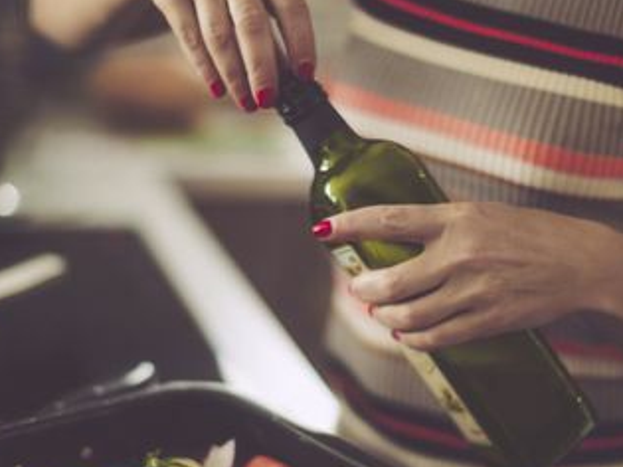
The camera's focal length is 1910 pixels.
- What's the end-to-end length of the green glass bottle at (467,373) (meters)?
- I make the green glass bottle at (467,373) about 0.289 meters.
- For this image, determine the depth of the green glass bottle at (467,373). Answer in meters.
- 1.174 meters or so.
